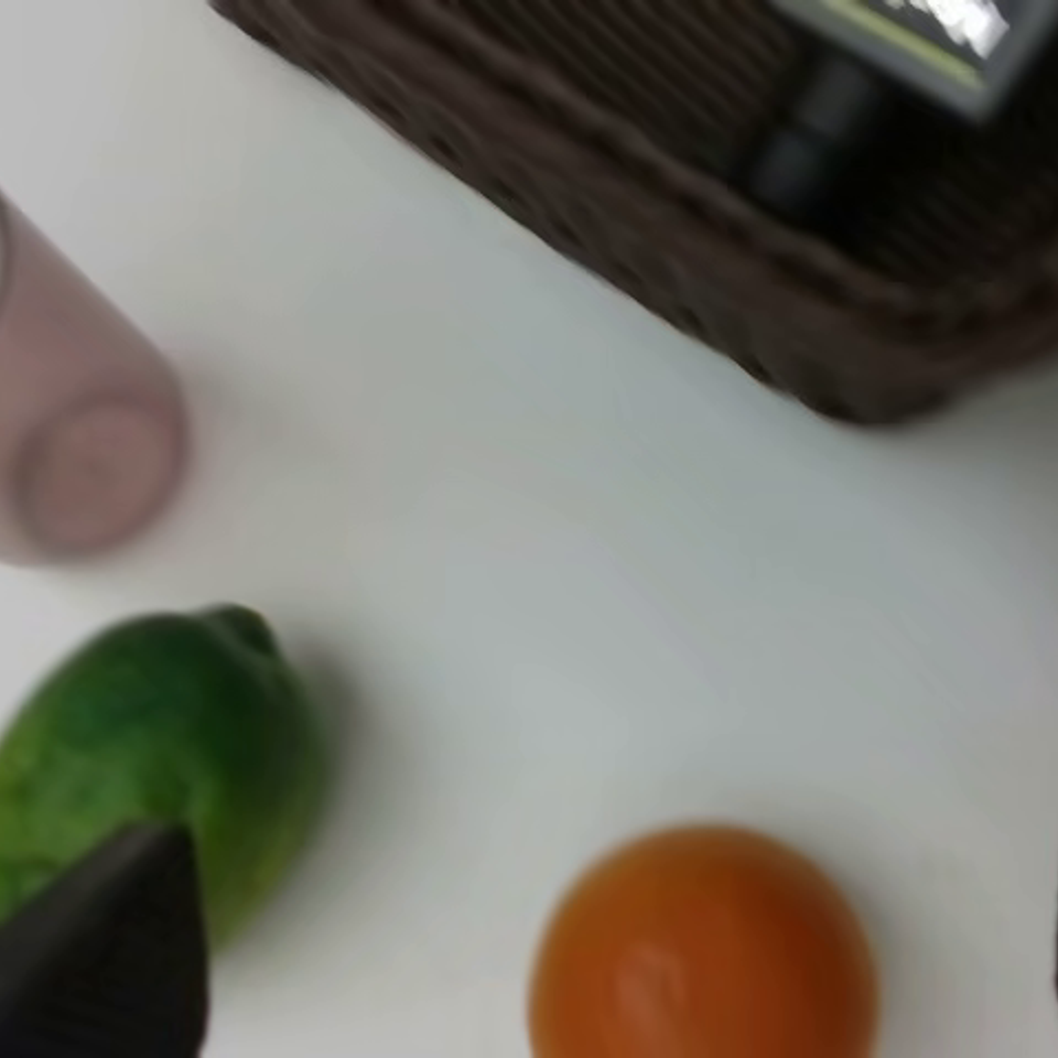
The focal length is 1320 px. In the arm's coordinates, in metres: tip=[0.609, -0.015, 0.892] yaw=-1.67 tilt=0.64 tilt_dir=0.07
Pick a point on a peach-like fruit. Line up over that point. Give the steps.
Peach-like fruit: at (704, 946)
Going straight down, the gripper lands at: (698, 867)
Offset right in the image ~ 0.001 m
Offset up in the image ~ -0.014 m
Image right, in the arm's axes = (cos(yaw), sin(yaw)) = (cos(-1.67), sin(-1.67)) = (-0.099, -0.995)
Image up, in the arm's axes = (-sin(yaw), cos(yaw)) = (0.995, -0.099)
Move = offset right * image right + offset up * image up = 0.001 * (-0.099, -0.995) + (-0.014) * (0.995, -0.099) = (-0.014, 0.000) m
Target = tip + move = (0.609, -0.015) + (-0.014, 0.000) = (0.595, -0.015) m
Length of the move = sqrt((-0.014)**2 + 0.000**2) = 0.014 m
Lined up before the move (within 0.02 m)? 0.014 < 0.02, so yes
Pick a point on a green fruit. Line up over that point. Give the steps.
Green fruit: at (124, 763)
Going straight down, the gripper lands at: (698, 867)
Offset right in the image ~ -0.110 m
Offset up in the image ~ 0.020 m
Image right, in the arm's axes = (cos(yaw), sin(yaw)) = (cos(-1.67), sin(-1.67)) = (-0.099, -0.995)
Image up, in the arm's axes = (-sin(yaw), cos(yaw)) = (0.995, -0.099)
Move = offset right * image right + offset up * image up = -0.110 * (-0.099, -0.995) + 0.020 * (0.995, -0.099) = (0.031, 0.107) m
Target = tip + move = (0.609, -0.015) + (0.031, 0.107) = (0.640, 0.092) m
Length of the move = sqrt(0.031**2 + 0.107**2) = 0.111 m
Lined up before the move (within 0.02 m)? 0.111 >= 0.02, so no
